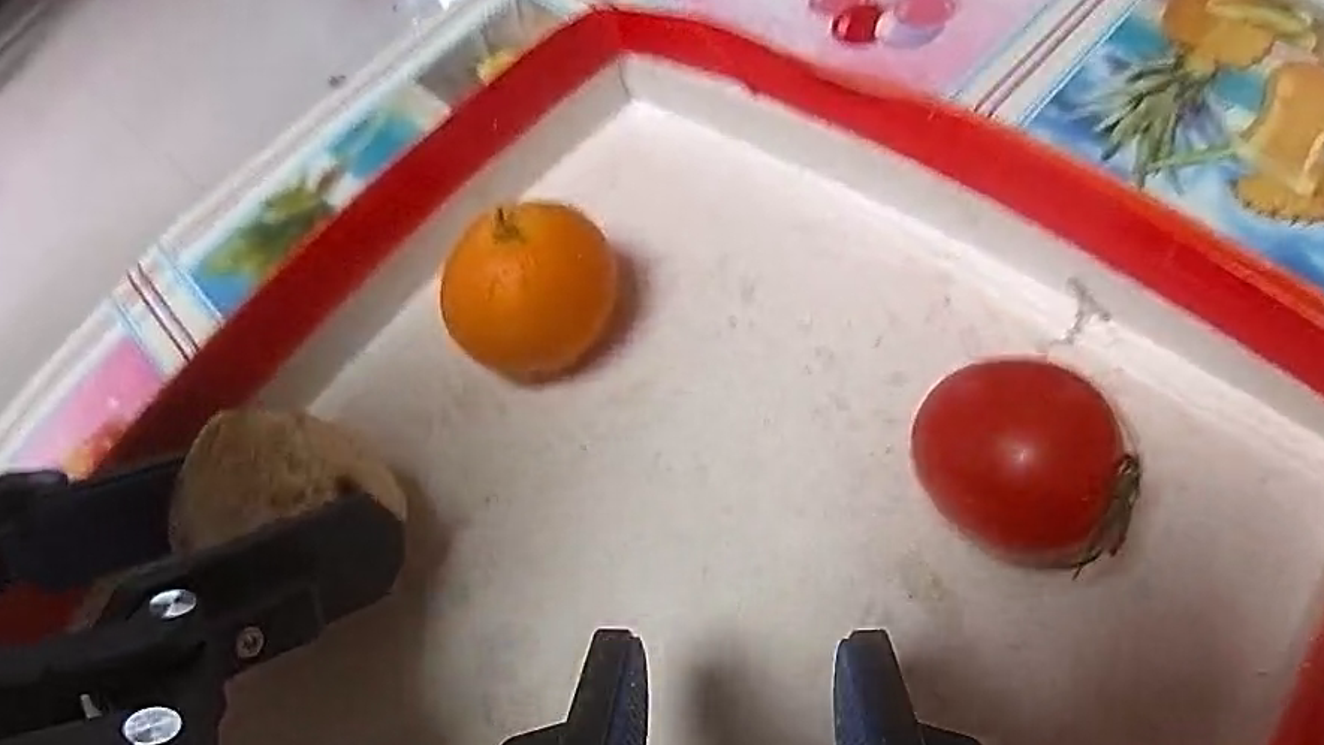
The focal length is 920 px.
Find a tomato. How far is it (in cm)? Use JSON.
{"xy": [1022, 455], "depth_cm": 12.9}
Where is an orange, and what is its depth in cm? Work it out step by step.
Pixel: (531, 274)
Endpoints: (476, 361), (586, 215)
Size in the image = sqrt((586 - 476)^2 + (361 - 215)^2) = 183 px
Physical size: about 3.5 cm
Distance = focal length * physical size / size in the image = 920 * 3.5 / 183 = 17.6 cm
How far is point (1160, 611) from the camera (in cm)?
13.8
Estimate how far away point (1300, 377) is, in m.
0.141
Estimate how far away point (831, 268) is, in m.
0.185
